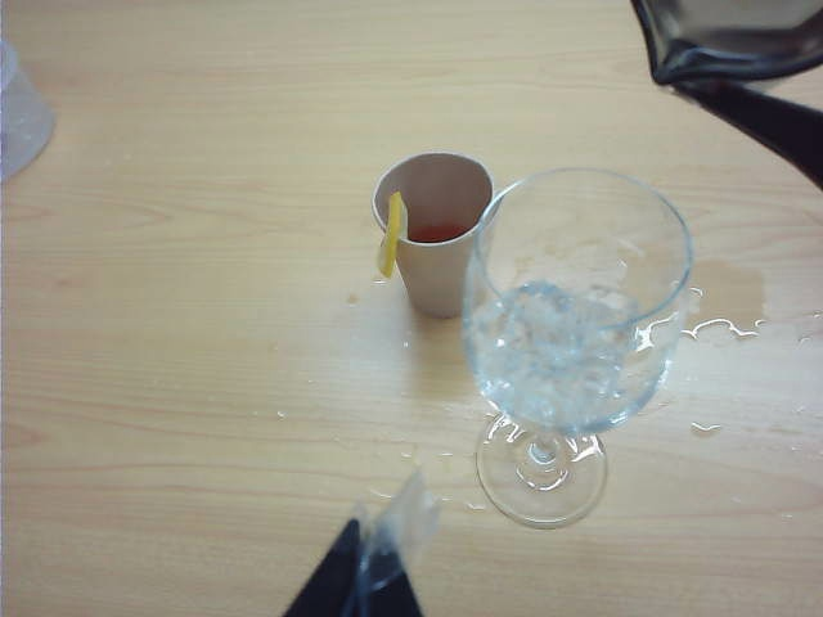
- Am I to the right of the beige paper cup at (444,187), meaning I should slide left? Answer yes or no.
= No
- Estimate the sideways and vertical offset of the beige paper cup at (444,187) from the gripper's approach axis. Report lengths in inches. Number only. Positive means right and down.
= 0.8, 1.3
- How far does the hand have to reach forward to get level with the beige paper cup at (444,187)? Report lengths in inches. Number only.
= 12.0
